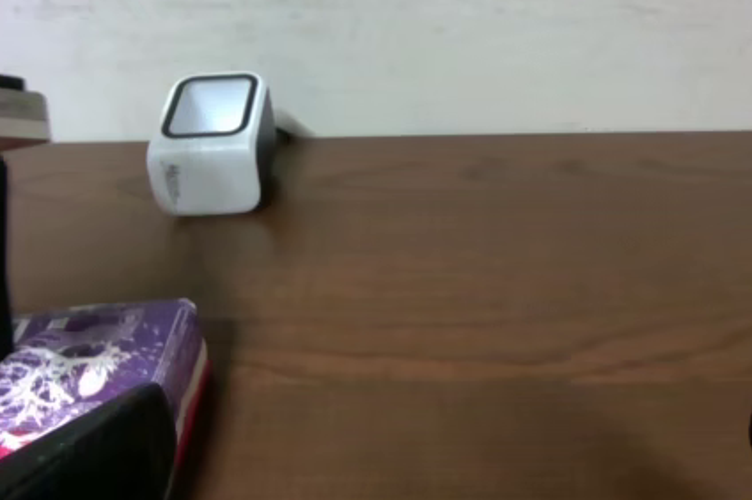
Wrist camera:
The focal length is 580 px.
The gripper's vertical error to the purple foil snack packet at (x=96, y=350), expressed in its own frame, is 9 cm down.
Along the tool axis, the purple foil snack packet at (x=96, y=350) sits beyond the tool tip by 14 cm.
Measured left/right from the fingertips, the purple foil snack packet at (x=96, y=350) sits 16 cm to the left.
